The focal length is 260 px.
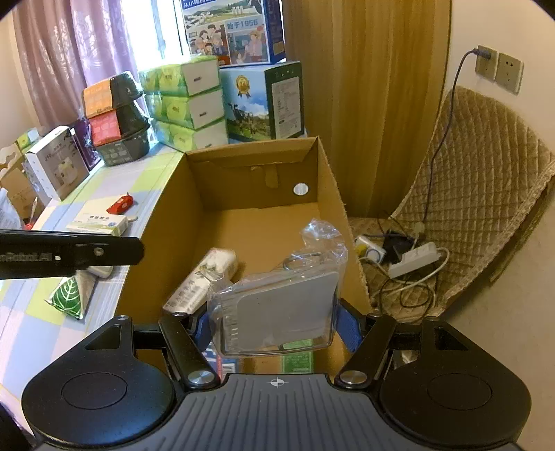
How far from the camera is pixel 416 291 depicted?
2.157 feet

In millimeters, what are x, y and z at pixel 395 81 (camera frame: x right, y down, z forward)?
(346, -465, 598)

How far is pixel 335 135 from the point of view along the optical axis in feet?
2.423

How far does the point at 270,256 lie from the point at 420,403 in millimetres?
346

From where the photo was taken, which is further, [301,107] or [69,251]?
[301,107]

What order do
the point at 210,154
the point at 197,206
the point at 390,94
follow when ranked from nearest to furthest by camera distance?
1. the point at 210,154
2. the point at 197,206
3. the point at 390,94

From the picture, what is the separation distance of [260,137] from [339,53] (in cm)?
32.8

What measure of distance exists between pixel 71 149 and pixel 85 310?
519 mm

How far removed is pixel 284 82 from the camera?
49.6 cm

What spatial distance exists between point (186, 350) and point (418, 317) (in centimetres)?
70.7

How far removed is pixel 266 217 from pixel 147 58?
61.52 inches

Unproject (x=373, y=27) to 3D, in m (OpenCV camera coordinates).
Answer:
(0.256, -0.567, 0.481)

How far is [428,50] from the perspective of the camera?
0.508 m

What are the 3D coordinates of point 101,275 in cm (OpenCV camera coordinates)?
(-30.0, 5.9, 36.6)

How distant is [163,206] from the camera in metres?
0.303

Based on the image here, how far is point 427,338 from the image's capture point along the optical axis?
0.229ft

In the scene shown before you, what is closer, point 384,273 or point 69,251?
point 69,251

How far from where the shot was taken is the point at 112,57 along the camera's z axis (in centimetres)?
102.6

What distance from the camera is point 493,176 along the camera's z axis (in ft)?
1.365

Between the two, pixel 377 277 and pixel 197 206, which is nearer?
pixel 197 206

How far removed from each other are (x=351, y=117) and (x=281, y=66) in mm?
309

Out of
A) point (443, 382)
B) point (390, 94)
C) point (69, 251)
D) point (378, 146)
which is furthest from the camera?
point (378, 146)

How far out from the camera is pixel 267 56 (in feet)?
1.536
